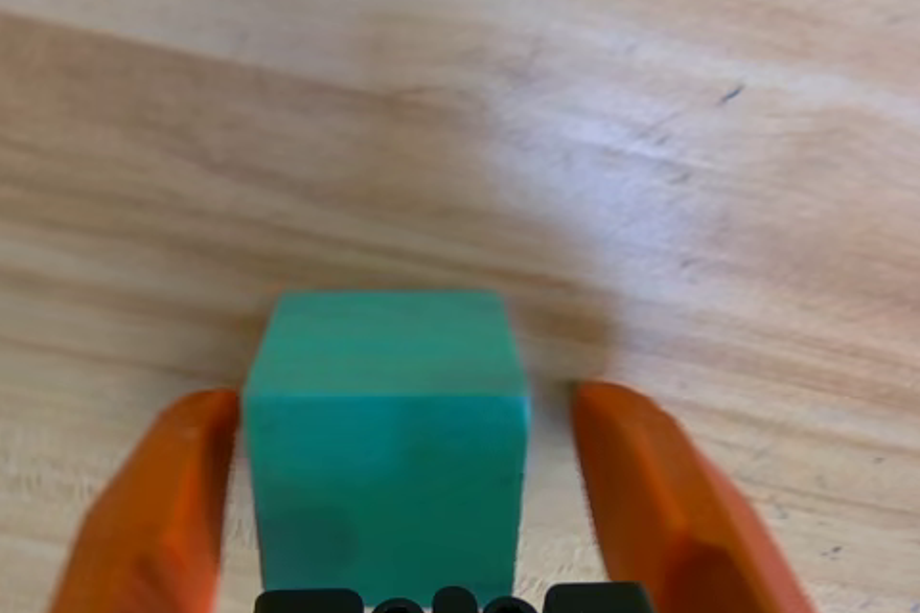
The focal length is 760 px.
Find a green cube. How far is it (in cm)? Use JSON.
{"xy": [386, 399], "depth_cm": 10.2}
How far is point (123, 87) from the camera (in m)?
0.13
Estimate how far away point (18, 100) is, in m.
0.13
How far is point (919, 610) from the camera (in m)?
0.17
